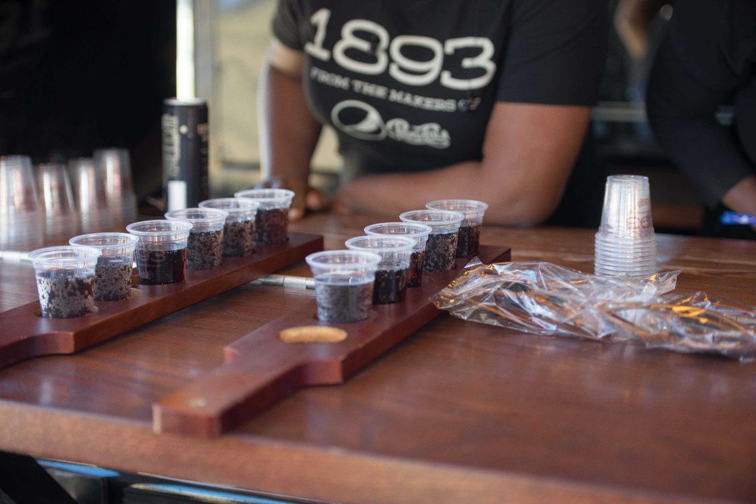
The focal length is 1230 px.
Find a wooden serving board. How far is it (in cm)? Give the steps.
Position in the image: (298, 363)
Edges: (152, 424), (509, 257)
Apparent span = sqrt((509 - 152)^2 + (424 - 257)^2) = 394 px
Physical span: about 34.7 cm
Depth = focal length * physical span / apparent span = 1230 * 34.7 / 394 = 108.3 cm
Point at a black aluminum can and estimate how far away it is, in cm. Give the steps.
Position in the image: (184, 152)
Edges: (184, 208), (185, 99)
Apparent span = sqrt((185 - 184)^2 + (208 - 99)^2) = 109 px
Physical span: about 14.0 cm
Depth = focal length * physical span / apparent span = 1230 * 14.0 / 109 = 158.0 cm
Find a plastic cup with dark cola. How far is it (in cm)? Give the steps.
Position in the image: (343, 284)
Edges: (343, 250), (344, 322)
Apparent span = sqrt((344 - 343)^2 + (322 - 250)^2) = 72 px
Physical span: about 6.9 cm
Depth = focal length * physical span / apparent span = 1230 * 6.9 / 72 = 117.9 cm
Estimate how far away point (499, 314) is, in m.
1.225
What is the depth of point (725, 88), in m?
1.747
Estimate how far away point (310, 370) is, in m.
1.082
